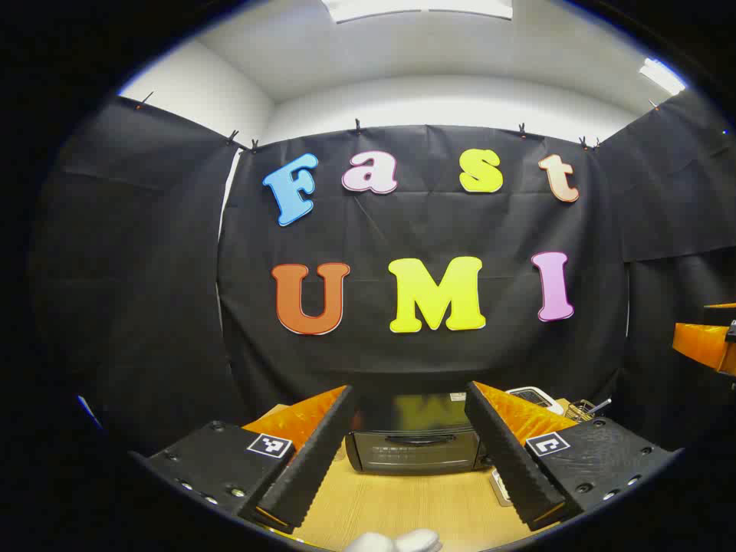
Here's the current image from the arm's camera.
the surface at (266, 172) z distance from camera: 104.5 cm
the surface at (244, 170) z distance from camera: 106.3 cm
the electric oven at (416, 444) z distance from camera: 38.5 cm
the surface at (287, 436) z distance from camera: 7.8 cm
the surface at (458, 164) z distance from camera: 91.1 cm
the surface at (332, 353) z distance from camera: 88.8 cm
